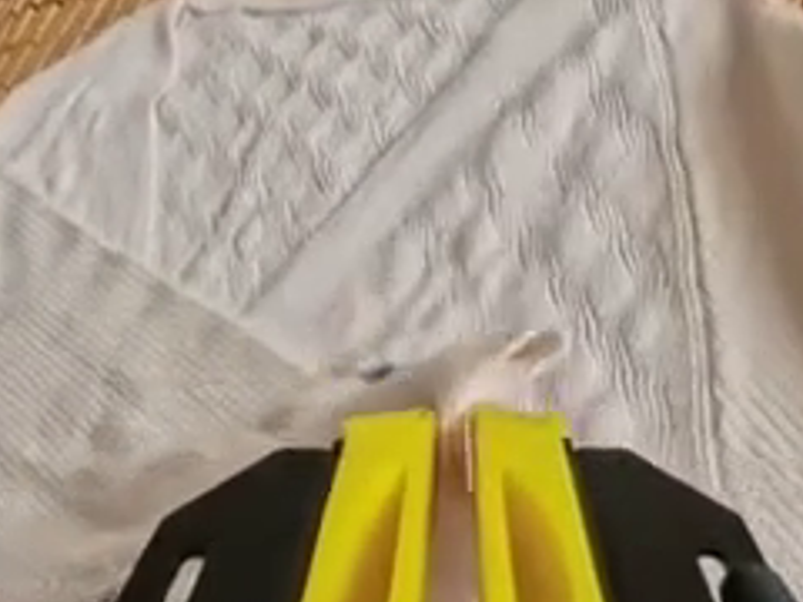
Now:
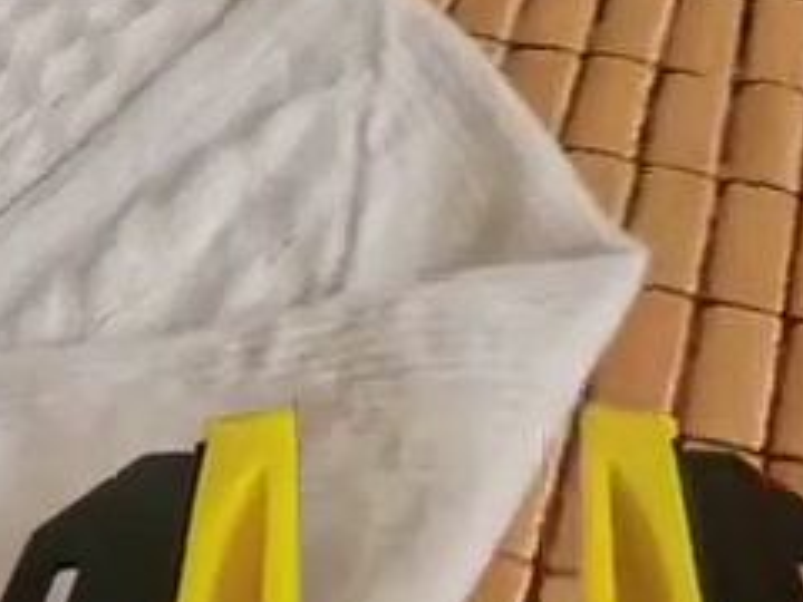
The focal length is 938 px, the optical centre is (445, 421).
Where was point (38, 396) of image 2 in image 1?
[466, 253]
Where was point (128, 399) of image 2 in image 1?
[538, 238]
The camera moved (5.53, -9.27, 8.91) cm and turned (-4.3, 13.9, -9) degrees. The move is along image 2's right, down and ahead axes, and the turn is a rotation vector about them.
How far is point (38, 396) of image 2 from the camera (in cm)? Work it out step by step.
Same point in image 1: (466, 253)
Lens distortion: too large to triangulate
Depth ≈ 27.2 cm
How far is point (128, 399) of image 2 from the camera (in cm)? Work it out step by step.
Same point in image 1: (538, 238)
Lens distortion: too large to triangulate
Depth ≈ 26.8 cm
